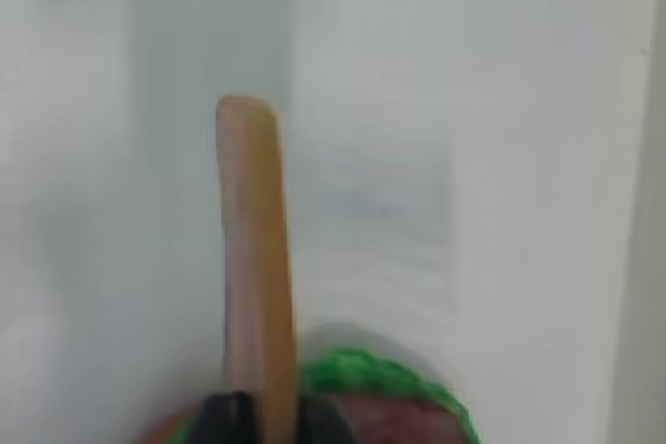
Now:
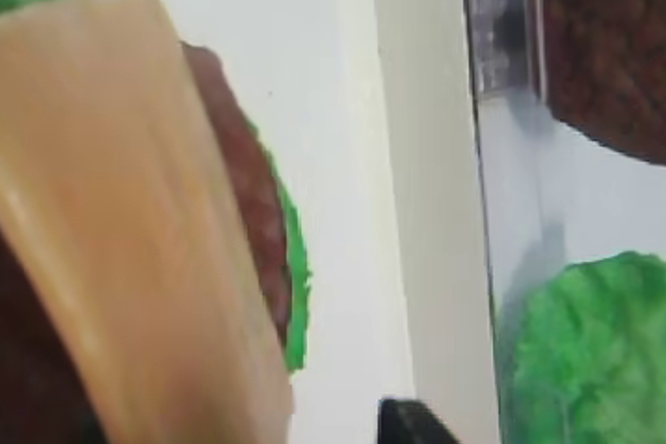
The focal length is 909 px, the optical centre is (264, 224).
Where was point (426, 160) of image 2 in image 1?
out of view
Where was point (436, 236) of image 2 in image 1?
out of view
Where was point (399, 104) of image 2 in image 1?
[621, 410]
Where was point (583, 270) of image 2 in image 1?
out of view
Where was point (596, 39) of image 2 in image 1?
out of view
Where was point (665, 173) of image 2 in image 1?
out of view
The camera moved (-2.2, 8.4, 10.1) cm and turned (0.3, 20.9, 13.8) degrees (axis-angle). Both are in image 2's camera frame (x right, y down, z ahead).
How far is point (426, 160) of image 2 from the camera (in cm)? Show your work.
Same point in image 1: out of view, so can't triangulate
Depth ≈ 25.4 cm
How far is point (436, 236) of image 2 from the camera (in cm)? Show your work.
Same point in image 1: out of view, so can't triangulate
Depth ≈ 25.8 cm
